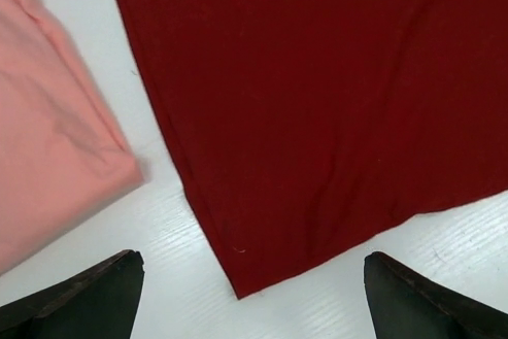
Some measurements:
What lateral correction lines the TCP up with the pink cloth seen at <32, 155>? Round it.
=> 0.17 metres left
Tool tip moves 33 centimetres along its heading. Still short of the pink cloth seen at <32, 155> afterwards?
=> no
